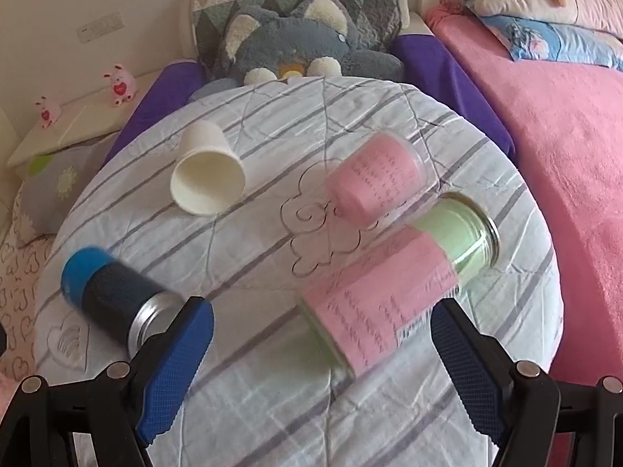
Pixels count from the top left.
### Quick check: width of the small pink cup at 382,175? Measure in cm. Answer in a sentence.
The small pink cup at 382,175 is approximately 5.7 cm in width.

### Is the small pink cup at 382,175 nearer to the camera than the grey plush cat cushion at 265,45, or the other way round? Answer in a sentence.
For the grey plush cat cushion at 265,45 versus the small pink cup at 382,175, closer to the camera is the small pink cup.

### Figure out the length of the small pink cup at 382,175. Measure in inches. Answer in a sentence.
The longest side of the small pink cup at 382,175 is approximately 3.2 in.

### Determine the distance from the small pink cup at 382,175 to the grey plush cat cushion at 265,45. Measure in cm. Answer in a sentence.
The distance of the small pink cup at 382,175 from the grey plush cat cushion at 265,45 is about 78.0 cm.

